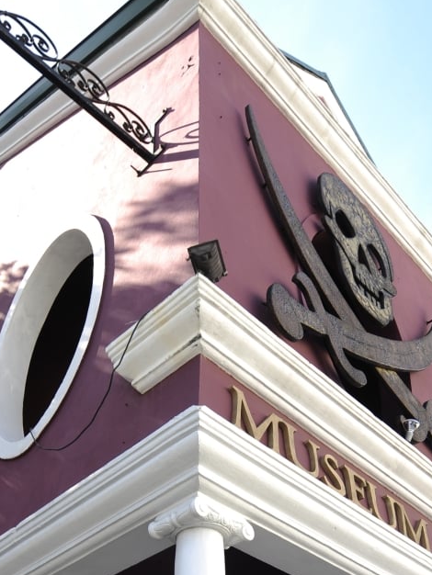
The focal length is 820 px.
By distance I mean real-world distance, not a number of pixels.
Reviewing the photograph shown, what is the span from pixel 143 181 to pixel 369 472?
102 inches

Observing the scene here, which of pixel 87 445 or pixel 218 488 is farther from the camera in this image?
pixel 87 445

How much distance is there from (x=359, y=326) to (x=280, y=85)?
234 cm

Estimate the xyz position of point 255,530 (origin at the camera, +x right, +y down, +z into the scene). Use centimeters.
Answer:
(21, 128, 436)

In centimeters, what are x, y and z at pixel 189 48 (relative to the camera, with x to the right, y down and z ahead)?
(-21, -192, 653)

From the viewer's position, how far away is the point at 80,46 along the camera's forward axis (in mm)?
7788

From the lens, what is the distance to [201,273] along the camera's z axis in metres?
4.61

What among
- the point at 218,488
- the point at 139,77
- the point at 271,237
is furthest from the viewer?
the point at 139,77

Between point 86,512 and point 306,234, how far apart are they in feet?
9.32

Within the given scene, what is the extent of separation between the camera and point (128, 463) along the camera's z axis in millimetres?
4328

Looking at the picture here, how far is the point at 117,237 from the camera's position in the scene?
19.3 feet

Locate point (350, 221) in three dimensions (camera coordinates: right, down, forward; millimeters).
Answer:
(1217, -594, 7406)

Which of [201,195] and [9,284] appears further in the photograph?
[9,284]

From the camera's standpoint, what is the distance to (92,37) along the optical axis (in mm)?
7627

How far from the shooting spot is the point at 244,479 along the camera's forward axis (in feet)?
13.9

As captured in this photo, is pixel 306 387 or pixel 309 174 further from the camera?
pixel 309 174

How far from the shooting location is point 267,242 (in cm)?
582

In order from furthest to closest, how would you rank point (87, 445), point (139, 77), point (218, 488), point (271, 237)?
point (139, 77) > point (271, 237) > point (87, 445) > point (218, 488)

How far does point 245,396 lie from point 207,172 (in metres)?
1.64

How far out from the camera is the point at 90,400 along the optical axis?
514 cm

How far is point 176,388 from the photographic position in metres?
4.45

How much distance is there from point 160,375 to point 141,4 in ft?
13.0

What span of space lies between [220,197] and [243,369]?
138 cm
